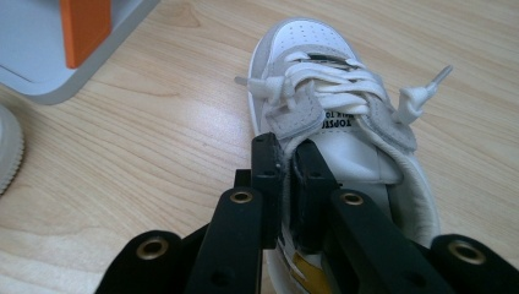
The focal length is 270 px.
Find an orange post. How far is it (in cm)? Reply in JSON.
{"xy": [85, 14], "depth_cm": 16.3}
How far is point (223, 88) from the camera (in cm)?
18.8
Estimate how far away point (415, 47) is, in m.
0.205
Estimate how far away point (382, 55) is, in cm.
20.2
